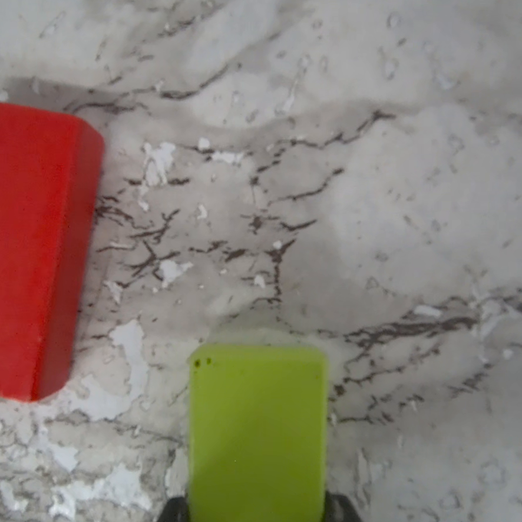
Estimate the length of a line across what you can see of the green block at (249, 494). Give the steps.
Physical size ~ 2.9 cm
Edges: (188, 493), (324, 497)
Size in pixels = sqrt((324 - 188)**2 + (497 - 493)**2) = 136 px
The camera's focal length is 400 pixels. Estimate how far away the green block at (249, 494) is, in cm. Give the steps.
Depth = focal length * physical size / size in pixels = 400 * 2.9 / 136 = 8.5 cm
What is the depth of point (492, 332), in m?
0.096
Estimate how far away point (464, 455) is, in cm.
9.8
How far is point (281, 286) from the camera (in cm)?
9.9
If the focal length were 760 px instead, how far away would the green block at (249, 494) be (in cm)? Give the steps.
Depth = focal length * physical size / size in pixels = 760 * 2.9 / 136 = 16.2 cm
